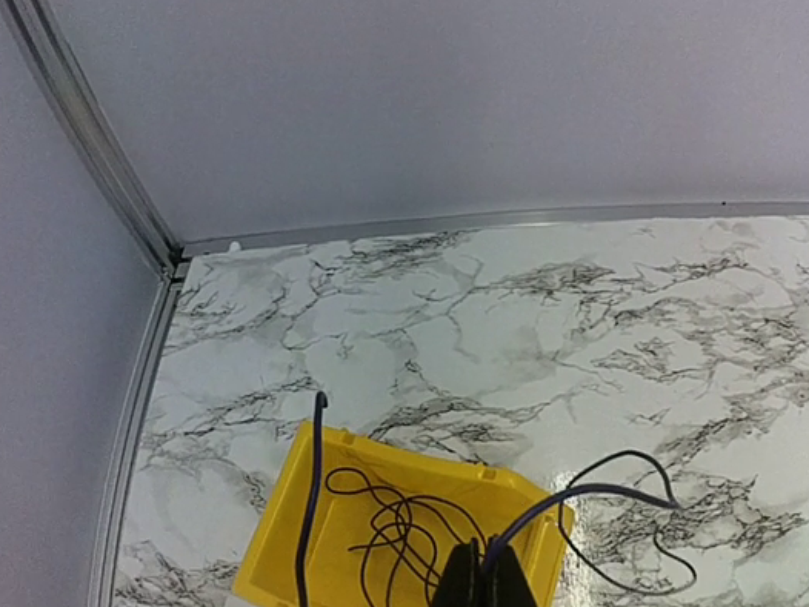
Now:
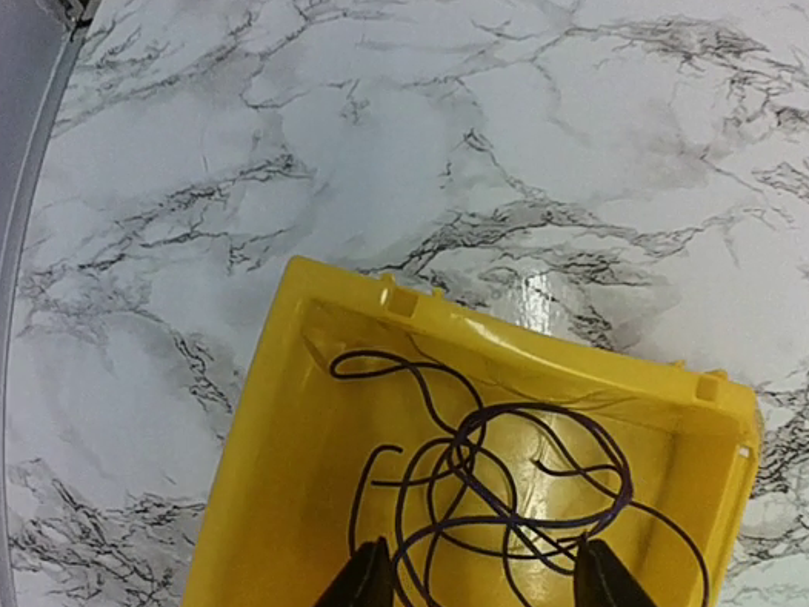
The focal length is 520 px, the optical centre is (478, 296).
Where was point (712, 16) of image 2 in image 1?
[573, 257]
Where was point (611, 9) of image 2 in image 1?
[500, 270]
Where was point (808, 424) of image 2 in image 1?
[637, 517]
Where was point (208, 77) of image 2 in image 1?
[261, 329]
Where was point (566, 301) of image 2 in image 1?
[460, 452]
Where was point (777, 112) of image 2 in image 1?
[615, 316]
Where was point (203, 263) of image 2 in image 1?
[261, 435]
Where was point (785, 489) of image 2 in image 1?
[621, 560]
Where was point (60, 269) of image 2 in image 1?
[172, 434]
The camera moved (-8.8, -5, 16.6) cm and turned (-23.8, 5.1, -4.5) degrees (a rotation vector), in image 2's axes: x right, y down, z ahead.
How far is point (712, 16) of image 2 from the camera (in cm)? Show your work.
Match in image 1: (573, 257)
Lens distortion: too large to triangulate
Depth ≈ 26.9 cm
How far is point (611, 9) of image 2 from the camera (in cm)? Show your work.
Match in image 1: (500, 270)
Lens distortion: too large to triangulate
Depth ≈ 26.1 cm
